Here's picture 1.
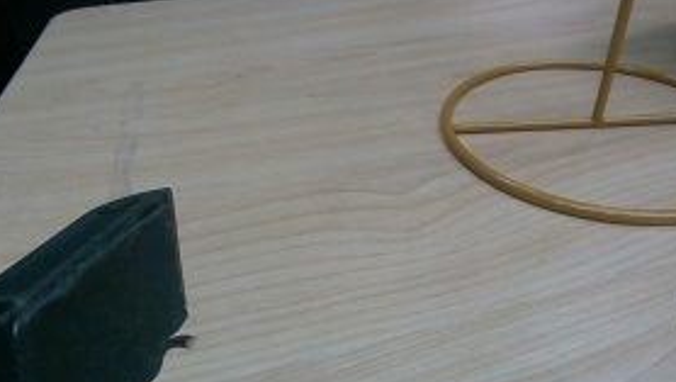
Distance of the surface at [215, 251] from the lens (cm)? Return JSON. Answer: {"answer_cm": 21.1}
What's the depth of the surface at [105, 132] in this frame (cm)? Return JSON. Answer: {"answer_cm": 30.0}
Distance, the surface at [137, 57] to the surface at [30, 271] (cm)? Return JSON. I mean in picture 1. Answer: {"answer_cm": 35.8}
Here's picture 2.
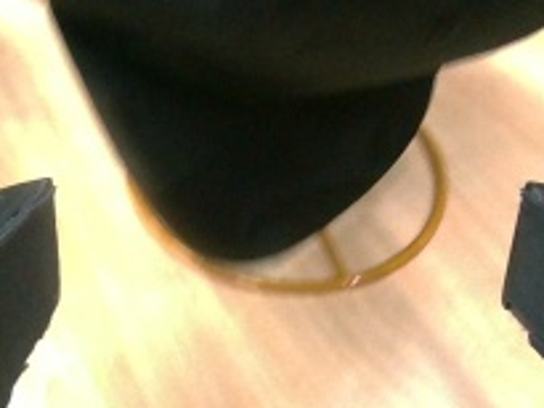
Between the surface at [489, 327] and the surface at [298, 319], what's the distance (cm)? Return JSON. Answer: {"answer_cm": 7.9}
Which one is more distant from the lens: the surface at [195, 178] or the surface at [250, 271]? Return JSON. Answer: {"answer": "surface at [250, 271]"}
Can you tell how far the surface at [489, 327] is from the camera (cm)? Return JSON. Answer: {"answer_cm": 24.6}
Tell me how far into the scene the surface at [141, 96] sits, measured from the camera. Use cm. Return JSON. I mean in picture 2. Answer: {"answer_cm": 17.7}
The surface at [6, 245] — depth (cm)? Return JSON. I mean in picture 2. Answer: {"answer_cm": 7.3}
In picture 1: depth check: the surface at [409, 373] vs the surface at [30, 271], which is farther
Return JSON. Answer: {"answer": "surface at [409, 373]"}
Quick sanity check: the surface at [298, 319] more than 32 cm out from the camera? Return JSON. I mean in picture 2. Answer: {"answer": false}
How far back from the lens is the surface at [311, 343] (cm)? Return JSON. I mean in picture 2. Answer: {"answer_cm": 23.3}
